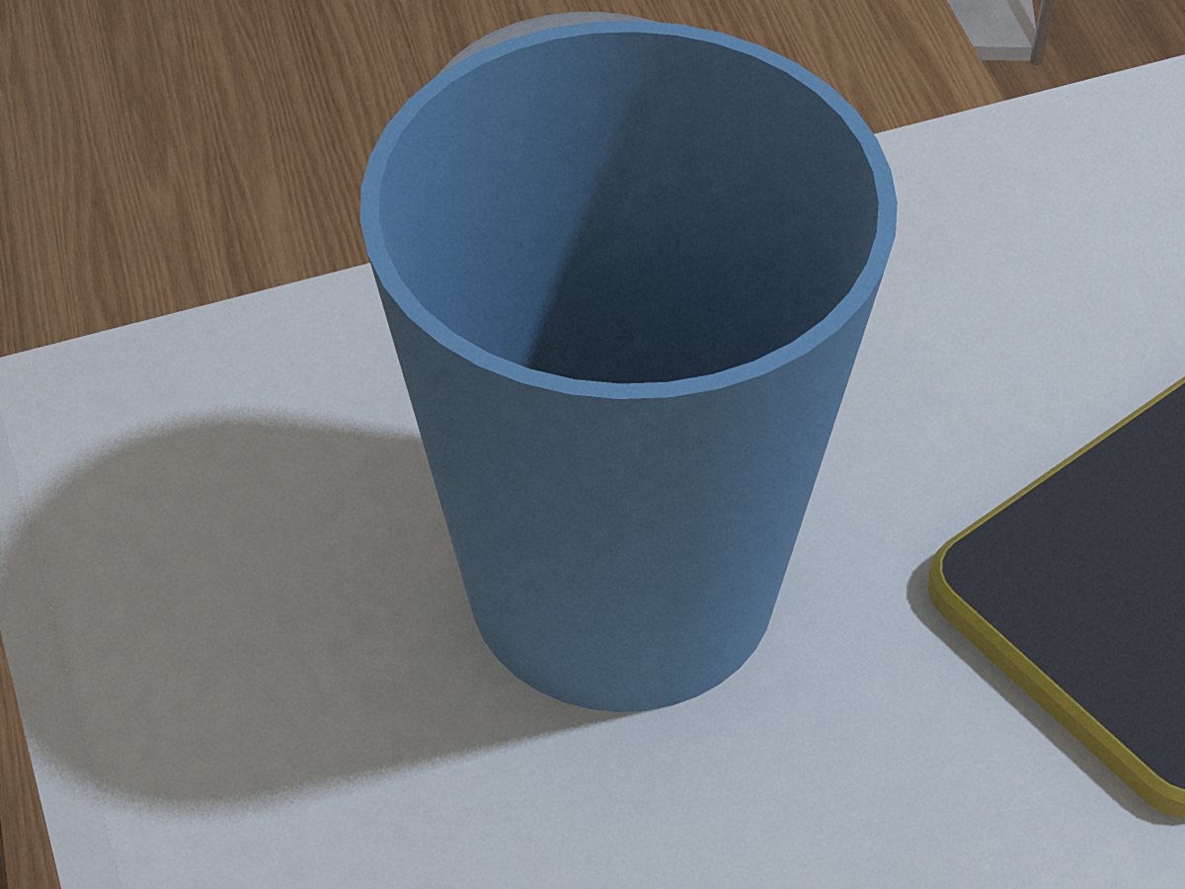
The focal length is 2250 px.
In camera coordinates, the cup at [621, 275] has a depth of 42.3 centimetres.
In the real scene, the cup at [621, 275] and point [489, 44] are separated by 85.5 centimetres, point to point.
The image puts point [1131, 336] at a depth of 48.4 centimetres.
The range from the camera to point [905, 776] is 41.5 centimetres.
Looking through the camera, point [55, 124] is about 123.9 centimetres away.
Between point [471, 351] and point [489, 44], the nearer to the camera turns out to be point [471, 351].
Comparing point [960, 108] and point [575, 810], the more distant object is point [960, 108].
